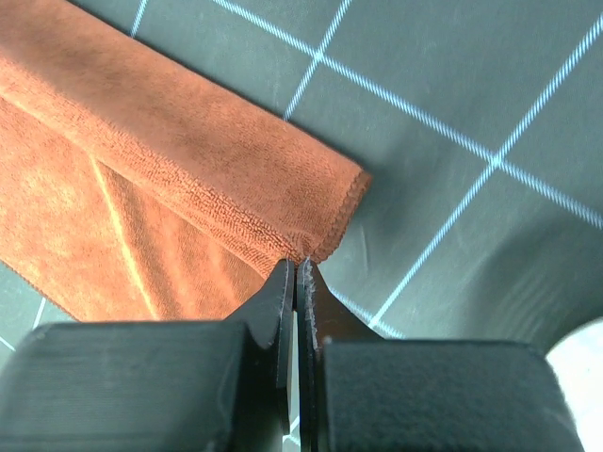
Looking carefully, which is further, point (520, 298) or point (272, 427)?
point (520, 298)

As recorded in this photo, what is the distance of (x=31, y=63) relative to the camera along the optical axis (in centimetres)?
19.8

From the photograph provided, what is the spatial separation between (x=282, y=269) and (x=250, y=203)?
0.154 ft

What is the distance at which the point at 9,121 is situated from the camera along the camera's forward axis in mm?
257

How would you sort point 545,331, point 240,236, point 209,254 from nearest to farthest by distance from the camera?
point 240,236 < point 545,331 < point 209,254

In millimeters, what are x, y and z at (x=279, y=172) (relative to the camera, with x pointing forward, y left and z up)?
(180, 12, 26)

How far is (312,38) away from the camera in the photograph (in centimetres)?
19.0

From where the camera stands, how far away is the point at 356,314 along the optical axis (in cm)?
21.7

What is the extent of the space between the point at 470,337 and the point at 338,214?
10.5cm

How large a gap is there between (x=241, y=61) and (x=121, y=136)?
0.250 ft

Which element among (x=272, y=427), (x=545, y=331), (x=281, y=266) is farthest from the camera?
(x=545, y=331)

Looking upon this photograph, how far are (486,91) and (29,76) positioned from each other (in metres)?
0.23

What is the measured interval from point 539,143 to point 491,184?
2.7 centimetres

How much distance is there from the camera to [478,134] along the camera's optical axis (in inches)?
7.01

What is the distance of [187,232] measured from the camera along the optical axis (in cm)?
23.0

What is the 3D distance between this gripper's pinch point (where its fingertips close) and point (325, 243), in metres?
0.02

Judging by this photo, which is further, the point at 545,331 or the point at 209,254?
the point at 209,254

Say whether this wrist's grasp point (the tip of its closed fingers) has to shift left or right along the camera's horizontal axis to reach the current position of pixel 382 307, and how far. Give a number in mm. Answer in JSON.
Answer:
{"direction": "right", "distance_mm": 48}

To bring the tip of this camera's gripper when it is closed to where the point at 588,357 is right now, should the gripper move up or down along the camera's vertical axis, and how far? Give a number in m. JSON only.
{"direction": "down", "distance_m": 0.040}

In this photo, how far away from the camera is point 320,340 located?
7.3cm

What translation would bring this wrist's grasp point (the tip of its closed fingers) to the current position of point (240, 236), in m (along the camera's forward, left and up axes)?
(0.016, 0.025, 0.013)

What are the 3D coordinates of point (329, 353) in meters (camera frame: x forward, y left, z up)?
(0.034, -0.002, -0.012)

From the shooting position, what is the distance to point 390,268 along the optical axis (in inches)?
8.08

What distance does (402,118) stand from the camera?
0.19m

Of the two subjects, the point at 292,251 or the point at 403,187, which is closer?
the point at 292,251

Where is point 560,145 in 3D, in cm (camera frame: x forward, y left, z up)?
(16.9, -11.9, 3.7)

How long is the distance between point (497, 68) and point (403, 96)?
43 millimetres
